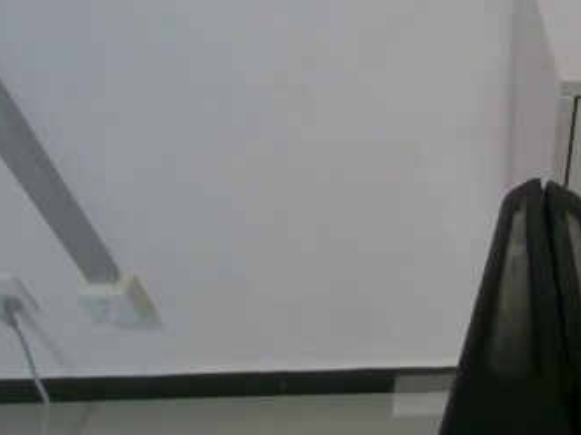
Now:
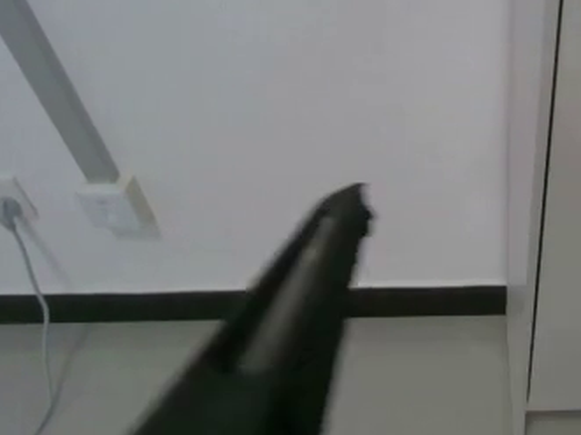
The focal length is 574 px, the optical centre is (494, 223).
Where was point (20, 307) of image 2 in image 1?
[18, 390]
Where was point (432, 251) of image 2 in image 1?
[431, 336]
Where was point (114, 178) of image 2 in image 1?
[116, 278]
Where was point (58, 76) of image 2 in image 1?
[58, 191]
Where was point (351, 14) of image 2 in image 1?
[351, 136]
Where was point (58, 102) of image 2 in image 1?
[58, 215]
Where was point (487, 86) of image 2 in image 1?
[485, 197]
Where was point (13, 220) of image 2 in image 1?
[14, 315]
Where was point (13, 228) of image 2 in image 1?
[14, 324]
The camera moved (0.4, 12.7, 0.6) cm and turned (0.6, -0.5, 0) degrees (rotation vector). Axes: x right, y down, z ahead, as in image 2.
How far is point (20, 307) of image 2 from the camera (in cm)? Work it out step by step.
Match in image 1: (18, 390)
Lens distortion: too large to triangulate
Depth ≈ 80.7 cm
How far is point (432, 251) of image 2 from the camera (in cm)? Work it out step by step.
Match in image 1: (431, 336)
Lens distortion: small
Corrected for the turn = (431, 336) rotated by (-0.6, 0.5, 0) degrees = (436, 342)
Disparity in y = 342 - 251 = 91 px
Pixels from centre = 342 - 223 = 119 px
Depth = (focal length × move down - pixels from centre × move ahead) / disparity = (574 × 12.7 - 119 × 0.6) / 91 = (7289.8 - 71.4) / 91 = 7218.4 / 91 = 79.3 cm
